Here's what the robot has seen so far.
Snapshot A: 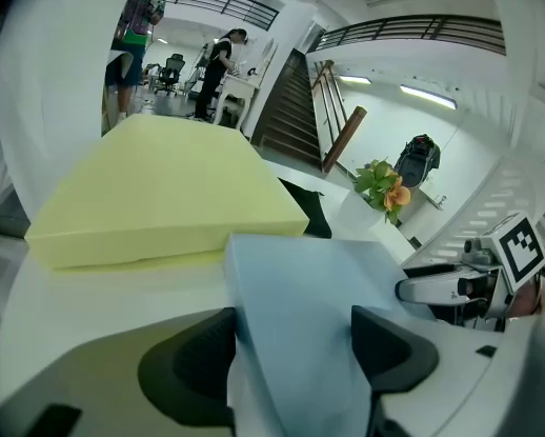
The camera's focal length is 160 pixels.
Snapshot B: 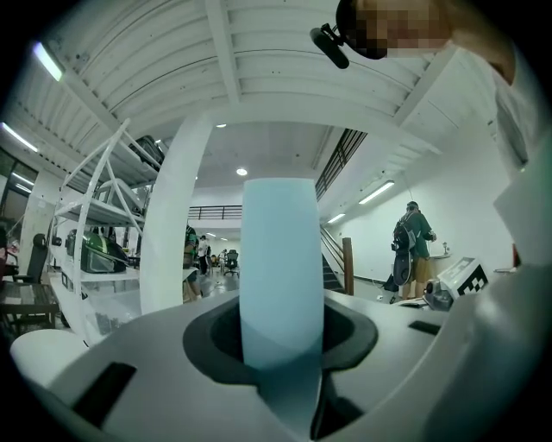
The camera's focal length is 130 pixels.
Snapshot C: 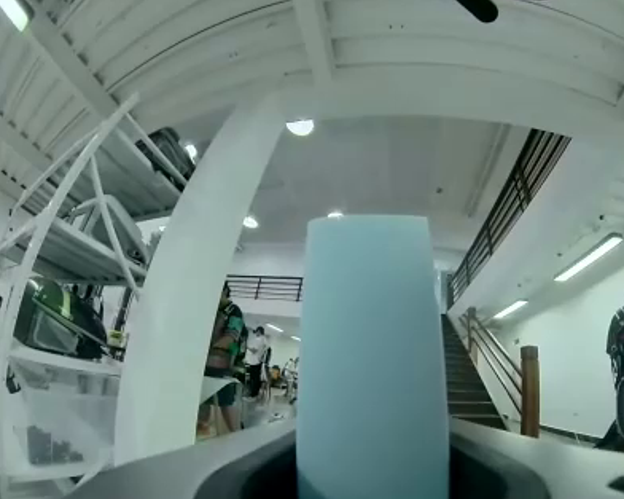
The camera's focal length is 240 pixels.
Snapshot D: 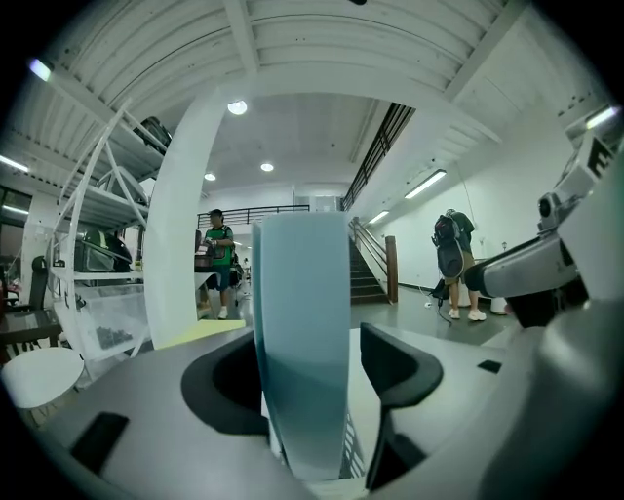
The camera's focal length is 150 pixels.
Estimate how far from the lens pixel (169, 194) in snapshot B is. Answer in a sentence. It's roughly 78.8 centimetres from the lens.
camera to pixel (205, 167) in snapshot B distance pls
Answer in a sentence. The depth is 624.1 centimetres.
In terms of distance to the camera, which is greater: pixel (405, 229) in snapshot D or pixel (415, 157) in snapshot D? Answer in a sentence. Pixel (405, 229) in snapshot D is further away.
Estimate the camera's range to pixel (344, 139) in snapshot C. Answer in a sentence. That's 549.0 centimetres.
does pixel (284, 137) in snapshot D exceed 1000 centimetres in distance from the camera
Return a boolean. False
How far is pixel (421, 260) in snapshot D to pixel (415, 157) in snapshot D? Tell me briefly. About 240.9 centimetres.
